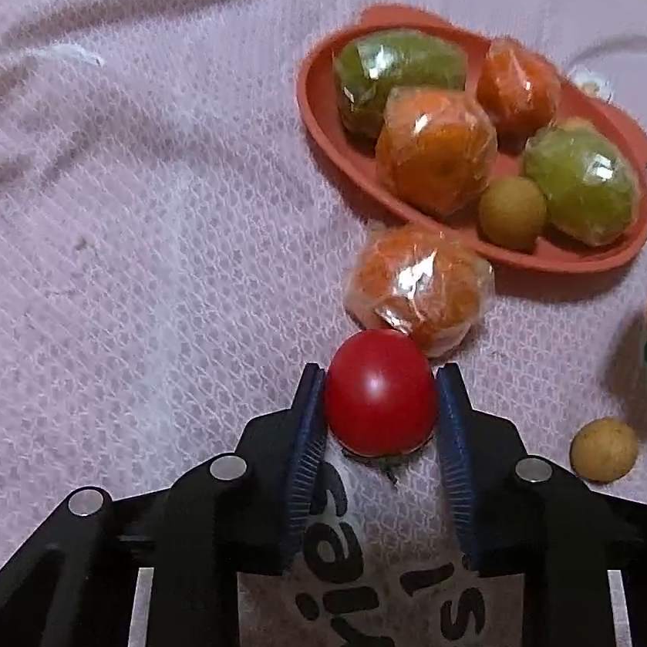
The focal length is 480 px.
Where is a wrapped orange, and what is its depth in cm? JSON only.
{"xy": [418, 288], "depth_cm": 12.8}
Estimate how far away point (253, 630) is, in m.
0.090
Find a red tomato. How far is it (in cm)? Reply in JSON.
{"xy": [379, 395], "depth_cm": 10.8}
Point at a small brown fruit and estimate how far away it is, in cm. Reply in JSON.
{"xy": [604, 451], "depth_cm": 13.6}
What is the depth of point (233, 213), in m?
0.147
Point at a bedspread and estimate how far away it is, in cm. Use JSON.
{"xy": [71, 237], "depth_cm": 12.7}
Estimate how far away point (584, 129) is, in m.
0.169
